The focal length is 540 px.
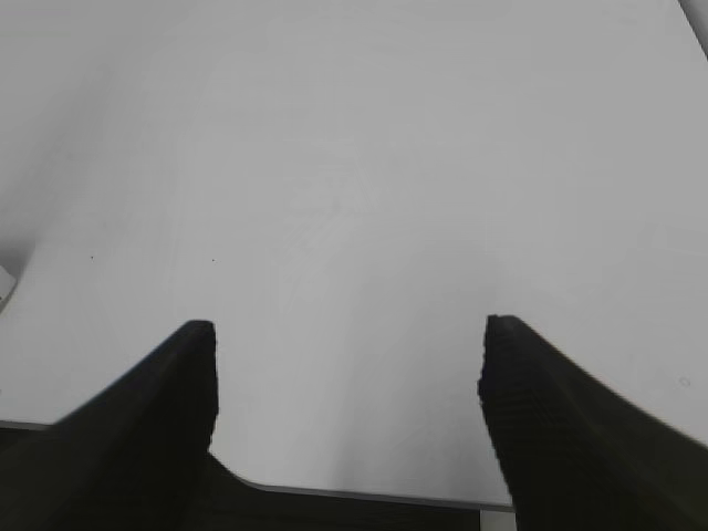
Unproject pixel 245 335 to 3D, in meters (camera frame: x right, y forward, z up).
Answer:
(-0.079, 0.383, -0.064)

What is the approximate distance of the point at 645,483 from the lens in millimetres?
62

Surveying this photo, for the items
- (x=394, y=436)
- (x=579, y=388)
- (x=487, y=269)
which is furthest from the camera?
(x=487, y=269)

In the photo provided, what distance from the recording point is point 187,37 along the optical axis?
58.8 cm

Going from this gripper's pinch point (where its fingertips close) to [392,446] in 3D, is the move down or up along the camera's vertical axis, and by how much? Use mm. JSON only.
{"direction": "down", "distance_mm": 99}

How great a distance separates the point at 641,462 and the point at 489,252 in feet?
1.169

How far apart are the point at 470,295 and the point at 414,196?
0.102m

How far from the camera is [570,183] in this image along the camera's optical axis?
45.4cm

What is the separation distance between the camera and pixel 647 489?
0.061 meters

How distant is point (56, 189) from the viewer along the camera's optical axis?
0.468 metres

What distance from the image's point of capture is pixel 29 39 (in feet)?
1.952

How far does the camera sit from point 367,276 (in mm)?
408

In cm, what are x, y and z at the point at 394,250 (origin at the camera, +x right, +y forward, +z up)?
(2.9, 42.1, -0.4)

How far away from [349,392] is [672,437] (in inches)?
11.63

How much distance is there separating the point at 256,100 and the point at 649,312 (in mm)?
384

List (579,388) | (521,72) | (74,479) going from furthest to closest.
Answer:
(521,72) → (579,388) → (74,479)

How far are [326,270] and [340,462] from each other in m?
0.139

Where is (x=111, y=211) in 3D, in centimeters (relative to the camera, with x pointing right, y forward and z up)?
(-20.3, 45.2, 2.7)

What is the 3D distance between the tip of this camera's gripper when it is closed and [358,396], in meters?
0.245

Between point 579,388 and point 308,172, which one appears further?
point 308,172

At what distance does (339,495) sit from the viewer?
322 millimetres

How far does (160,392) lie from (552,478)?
0.211 ft

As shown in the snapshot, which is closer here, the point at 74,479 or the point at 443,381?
the point at 74,479

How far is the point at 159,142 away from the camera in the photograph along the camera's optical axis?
0.497m

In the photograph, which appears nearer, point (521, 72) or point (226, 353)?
point (226, 353)

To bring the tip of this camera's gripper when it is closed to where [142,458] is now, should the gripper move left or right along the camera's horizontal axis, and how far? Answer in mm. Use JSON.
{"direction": "left", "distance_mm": 31}

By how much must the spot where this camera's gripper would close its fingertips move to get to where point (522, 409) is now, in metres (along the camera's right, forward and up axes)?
(0.031, -0.023, -0.004)
